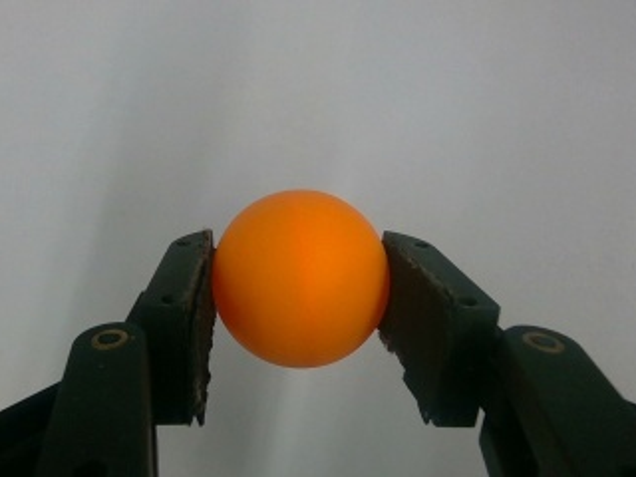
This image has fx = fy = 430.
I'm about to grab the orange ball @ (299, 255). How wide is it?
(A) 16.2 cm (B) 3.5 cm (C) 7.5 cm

(B)

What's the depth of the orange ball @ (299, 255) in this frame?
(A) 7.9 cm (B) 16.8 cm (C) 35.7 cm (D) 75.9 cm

(A)

